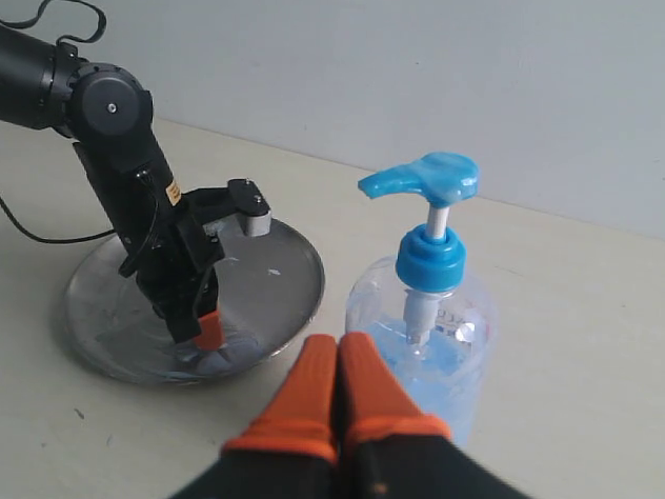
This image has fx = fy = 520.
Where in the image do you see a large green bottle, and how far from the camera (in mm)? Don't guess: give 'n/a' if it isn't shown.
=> n/a
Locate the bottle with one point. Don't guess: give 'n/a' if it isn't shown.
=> x=427, y=302
